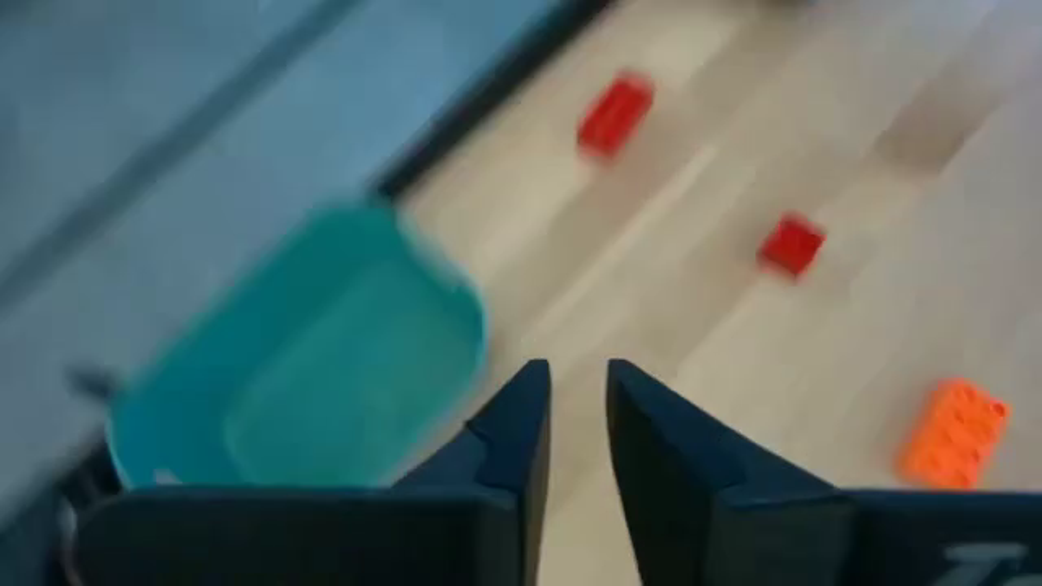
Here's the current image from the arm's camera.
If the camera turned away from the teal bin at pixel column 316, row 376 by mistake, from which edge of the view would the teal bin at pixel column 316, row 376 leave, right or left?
Left
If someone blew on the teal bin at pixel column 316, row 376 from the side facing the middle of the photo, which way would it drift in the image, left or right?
Left
